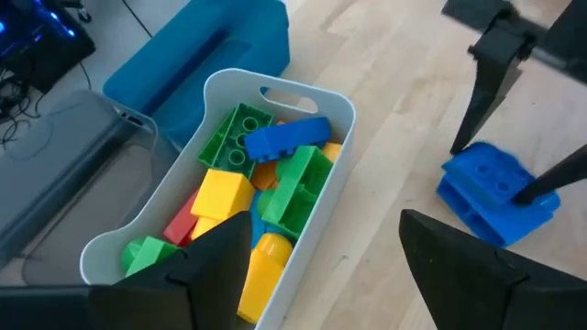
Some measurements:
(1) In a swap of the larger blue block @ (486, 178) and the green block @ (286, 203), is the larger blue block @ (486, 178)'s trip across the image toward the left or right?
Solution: left
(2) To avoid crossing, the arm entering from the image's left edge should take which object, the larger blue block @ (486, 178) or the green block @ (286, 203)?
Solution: the green block
